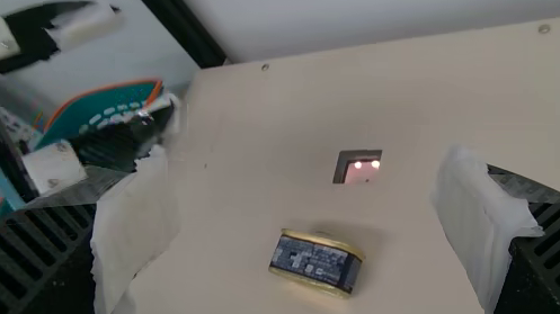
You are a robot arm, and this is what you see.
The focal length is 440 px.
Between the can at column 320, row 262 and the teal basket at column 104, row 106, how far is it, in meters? approx. 0.650 m
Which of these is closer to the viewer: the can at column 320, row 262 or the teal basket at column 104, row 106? the can
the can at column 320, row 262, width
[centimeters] approx. 5.6 cm
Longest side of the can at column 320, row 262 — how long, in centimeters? approx. 9.6 cm
